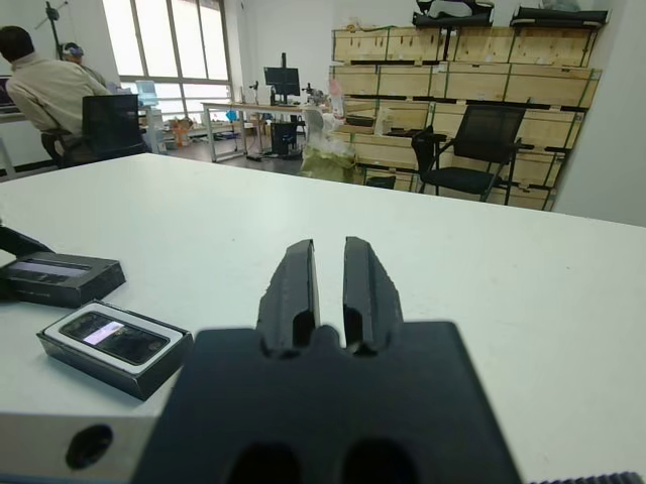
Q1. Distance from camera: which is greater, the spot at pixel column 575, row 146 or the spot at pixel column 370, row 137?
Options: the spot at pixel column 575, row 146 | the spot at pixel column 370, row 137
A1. the spot at pixel column 370, row 137

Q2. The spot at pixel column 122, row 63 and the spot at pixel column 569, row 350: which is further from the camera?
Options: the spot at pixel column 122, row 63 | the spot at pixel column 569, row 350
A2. the spot at pixel column 122, row 63

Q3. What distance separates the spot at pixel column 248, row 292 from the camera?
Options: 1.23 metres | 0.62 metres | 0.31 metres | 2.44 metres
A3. 0.31 metres

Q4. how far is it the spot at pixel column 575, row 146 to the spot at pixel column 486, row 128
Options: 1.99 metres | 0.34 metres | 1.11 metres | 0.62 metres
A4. 0.62 metres

